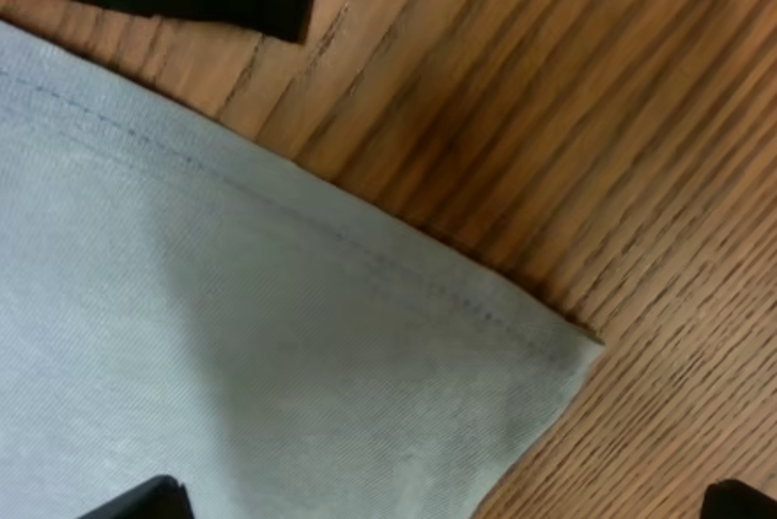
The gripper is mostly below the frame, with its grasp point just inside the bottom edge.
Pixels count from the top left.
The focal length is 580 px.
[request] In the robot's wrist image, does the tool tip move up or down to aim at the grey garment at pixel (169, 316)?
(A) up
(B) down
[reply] A
